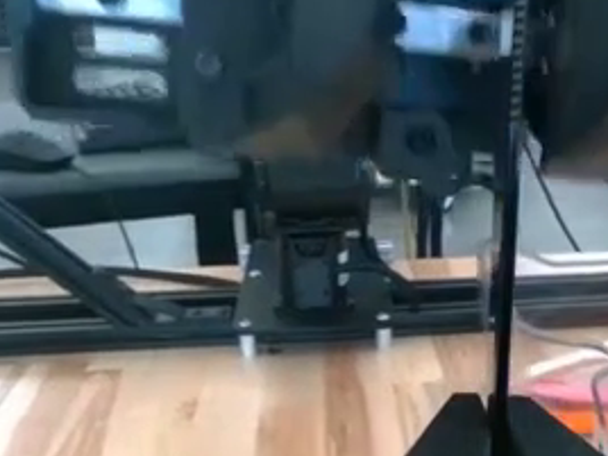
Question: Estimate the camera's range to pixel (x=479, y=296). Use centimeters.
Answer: It's 62.2cm away.

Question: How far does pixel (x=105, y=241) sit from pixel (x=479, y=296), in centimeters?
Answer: They're about 44.5cm apart.

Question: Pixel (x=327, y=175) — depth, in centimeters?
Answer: 55.3cm, roughly.

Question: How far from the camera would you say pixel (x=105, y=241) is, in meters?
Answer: 0.870m or so.

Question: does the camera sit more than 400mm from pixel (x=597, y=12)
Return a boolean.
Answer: False

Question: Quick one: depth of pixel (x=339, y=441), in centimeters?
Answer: Roughly 46.1cm from the viewpoint.

